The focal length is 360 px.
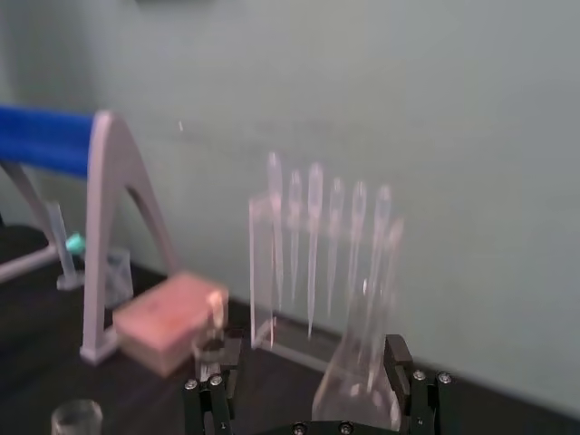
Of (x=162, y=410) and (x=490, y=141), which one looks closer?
(x=162, y=410)

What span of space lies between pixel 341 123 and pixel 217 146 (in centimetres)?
29.4

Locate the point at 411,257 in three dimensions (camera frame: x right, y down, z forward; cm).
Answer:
(21.7, 6.3, 65.3)

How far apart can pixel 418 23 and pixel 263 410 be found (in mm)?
565

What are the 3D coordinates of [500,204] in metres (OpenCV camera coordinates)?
(0.323, -0.030, 0.553)

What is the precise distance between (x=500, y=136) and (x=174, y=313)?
0.517 metres

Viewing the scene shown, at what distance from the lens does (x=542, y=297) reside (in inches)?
22.35

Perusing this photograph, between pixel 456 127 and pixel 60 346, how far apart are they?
629mm

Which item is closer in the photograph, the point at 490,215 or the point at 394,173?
the point at 490,215

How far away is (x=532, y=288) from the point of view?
57.0 cm

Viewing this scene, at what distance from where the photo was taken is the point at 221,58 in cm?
71.2

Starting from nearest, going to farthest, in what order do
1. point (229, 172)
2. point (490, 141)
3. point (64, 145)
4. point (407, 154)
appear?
1. point (64, 145)
2. point (490, 141)
3. point (407, 154)
4. point (229, 172)

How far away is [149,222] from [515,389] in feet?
2.246

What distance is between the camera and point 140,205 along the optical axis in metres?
0.441

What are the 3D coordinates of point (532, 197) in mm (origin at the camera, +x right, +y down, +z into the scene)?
(357, -39, 529)

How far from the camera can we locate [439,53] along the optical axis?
1.743 ft

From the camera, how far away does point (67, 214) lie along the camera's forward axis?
44.76 inches

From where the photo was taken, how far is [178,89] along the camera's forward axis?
2.575 ft

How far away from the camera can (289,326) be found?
476 millimetres

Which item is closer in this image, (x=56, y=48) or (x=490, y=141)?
(x=490, y=141)

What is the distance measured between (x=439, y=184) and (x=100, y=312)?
525 millimetres

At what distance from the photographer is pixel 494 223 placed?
56.7 centimetres

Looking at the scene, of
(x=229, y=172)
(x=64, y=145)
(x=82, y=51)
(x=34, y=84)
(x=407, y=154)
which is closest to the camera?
(x=64, y=145)
